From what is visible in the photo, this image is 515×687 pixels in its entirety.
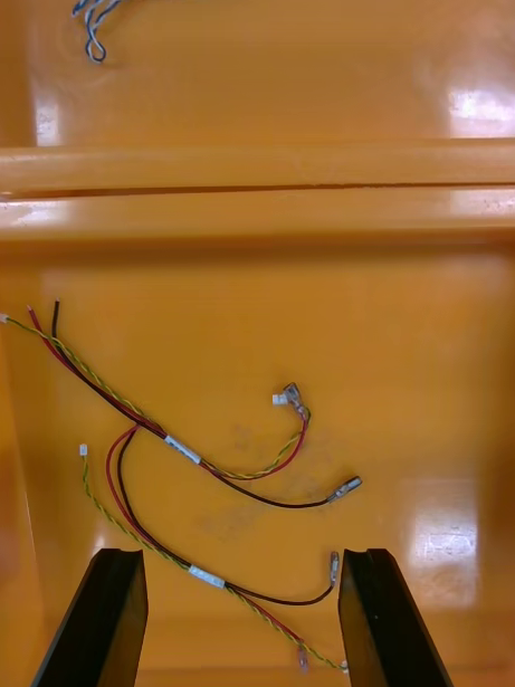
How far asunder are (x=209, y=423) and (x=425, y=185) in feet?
0.517

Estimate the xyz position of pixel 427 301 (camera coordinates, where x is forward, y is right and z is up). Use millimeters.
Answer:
(233, 89, 22)

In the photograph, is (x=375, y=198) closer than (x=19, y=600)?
Yes

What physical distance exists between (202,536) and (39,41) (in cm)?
27.1

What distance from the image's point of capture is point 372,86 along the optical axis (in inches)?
8.29

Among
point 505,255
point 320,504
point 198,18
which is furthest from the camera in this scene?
point 320,504

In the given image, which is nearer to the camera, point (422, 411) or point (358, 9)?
point (358, 9)

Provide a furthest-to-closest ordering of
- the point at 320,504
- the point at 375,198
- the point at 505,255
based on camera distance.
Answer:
the point at 320,504 > the point at 505,255 > the point at 375,198

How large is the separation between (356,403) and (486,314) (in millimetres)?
83

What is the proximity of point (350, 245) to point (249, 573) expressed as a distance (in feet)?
0.658

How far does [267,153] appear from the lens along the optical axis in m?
0.156

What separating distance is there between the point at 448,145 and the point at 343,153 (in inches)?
1.47

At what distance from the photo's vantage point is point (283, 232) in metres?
0.163

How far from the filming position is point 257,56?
206 mm

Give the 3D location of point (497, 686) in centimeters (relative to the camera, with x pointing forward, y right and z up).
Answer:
(27.8, 15.1, -21.6)

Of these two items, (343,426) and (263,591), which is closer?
(343,426)

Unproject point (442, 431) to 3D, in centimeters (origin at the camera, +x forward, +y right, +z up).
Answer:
(24.9, 10.4, -5.0)

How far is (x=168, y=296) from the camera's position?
0.751 ft

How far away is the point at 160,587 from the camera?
10.47 inches

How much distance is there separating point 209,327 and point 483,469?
0.578 ft

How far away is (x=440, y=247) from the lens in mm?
228

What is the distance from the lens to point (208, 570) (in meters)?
0.263

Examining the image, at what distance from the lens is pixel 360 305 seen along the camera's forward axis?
23.3 centimetres
